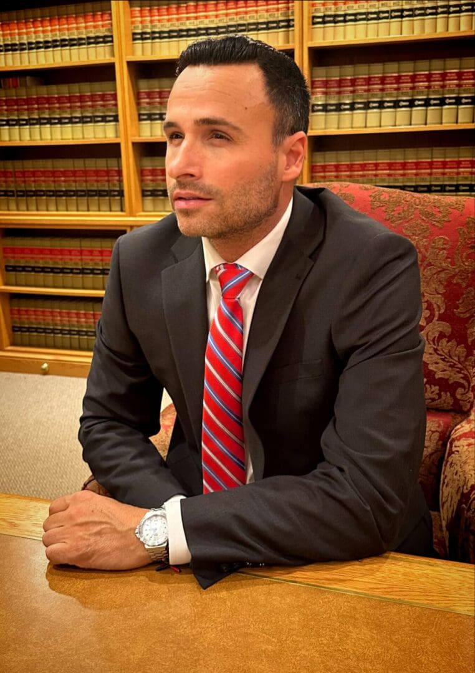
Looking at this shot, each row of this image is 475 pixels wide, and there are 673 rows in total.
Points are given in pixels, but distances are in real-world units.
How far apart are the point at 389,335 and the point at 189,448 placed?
1.75 feet

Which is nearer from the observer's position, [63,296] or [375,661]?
[375,661]

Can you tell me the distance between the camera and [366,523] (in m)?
0.92

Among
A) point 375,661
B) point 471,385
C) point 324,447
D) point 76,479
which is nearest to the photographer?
point 375,661

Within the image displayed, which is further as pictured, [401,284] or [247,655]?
[401,284]

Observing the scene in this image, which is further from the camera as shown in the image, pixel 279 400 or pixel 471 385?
pixel 471 385

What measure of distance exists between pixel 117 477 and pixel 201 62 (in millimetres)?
749

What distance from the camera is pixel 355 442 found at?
0.98 meters

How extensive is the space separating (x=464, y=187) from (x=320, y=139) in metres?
0.77

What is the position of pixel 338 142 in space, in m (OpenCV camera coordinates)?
(0.52, -1.00, 3.26)

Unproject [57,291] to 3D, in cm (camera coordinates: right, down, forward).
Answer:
(-106, -27, 374)

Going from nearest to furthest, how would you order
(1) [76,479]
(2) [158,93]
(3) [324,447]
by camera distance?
(3) [324,447] < (1) [76,479] < (2) [158,93]

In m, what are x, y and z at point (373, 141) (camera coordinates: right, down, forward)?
(0.69, -0.99, 3.23)

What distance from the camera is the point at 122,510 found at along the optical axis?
3.13ft

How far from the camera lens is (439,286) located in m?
1.49

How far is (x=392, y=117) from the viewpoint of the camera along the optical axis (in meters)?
3.00

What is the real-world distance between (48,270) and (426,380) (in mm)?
2786

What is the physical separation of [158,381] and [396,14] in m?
2.33

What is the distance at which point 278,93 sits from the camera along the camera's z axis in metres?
1.12

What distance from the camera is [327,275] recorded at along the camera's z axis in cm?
112

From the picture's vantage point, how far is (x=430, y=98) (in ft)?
9.59

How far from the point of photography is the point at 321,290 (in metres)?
1.12

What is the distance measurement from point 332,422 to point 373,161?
7.73 ft
